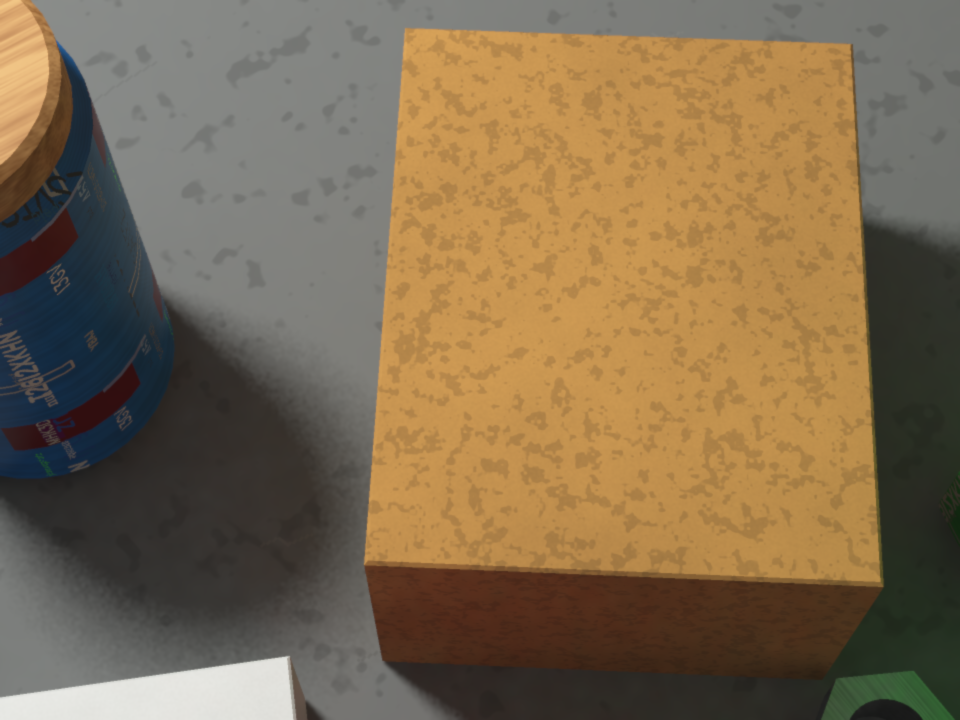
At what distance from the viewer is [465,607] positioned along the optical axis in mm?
390

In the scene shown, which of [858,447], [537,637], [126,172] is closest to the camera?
[858,447]

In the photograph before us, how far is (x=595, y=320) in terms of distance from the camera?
1.281 ft

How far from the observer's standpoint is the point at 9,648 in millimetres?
436

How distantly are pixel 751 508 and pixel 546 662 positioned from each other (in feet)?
0.268

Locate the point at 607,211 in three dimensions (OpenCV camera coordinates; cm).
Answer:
(2.9, -3.4, 40.3)

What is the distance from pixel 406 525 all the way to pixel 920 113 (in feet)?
0.726

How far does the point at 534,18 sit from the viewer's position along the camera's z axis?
1.698ft

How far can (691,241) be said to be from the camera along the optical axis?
1.310 feet

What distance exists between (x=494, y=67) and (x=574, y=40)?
0.021 meters

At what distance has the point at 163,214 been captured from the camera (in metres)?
0.489

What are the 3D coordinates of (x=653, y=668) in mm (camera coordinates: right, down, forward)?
(42, 75, 428)

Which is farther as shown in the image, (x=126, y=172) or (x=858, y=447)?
(x=126, y=172)

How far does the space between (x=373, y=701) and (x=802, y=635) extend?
0.106 m

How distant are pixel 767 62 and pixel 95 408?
7.20 inches

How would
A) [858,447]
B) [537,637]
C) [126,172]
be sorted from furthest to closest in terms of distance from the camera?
[126,172]
[537,637]
[858,447]

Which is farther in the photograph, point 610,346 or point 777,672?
point 777,672

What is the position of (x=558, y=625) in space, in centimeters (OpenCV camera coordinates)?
(1.8, 6.1, 40.0)

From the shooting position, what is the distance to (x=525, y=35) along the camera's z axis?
16.68 inches

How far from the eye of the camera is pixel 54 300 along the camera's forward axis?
1.244 feet

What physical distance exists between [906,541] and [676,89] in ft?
0.428

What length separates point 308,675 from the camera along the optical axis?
433 millimetres
